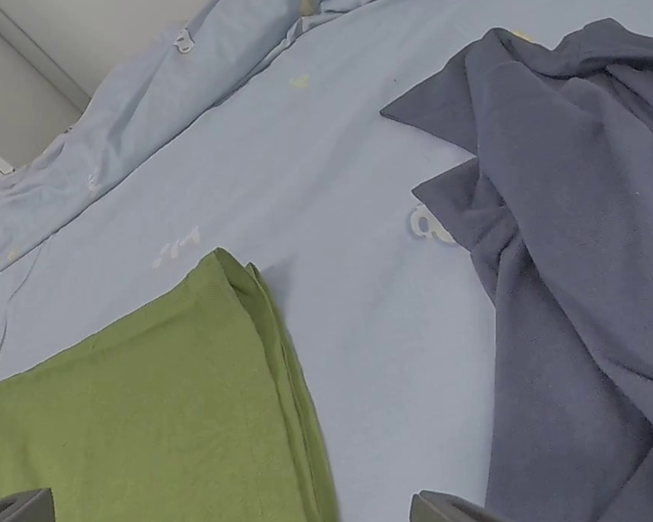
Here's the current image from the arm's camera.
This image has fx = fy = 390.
Compute the norm of the vector from the spot at (x=94, y=402) to the spot at (x=191, y=408). In cm, please. Just the number. -> 9.0
So how far away from us is the spot at (x=67, y=64) in this picture (cm)? Just the number. -> 123.2
How far back from the lens is the spot at (x=349, y=51) (cm)? Just the number. -> 40.4
Where along the depth axis is the spot at (x=16, y=170), counting from the camera (cm)? Just the number. -> 92.9
What distance separates the spot at (x=191, y=408) from the camera (cm)? Just the number. -> 20.2
Tell me the distance between the camera and the spot at (x=94, y=402). In cm, please. Just the number. -> 22.9
How much distance lies between the spot at (x=16, y=170) and the spot at (x=562, y=173), point to point (cm)? Just the number. -> 129.0
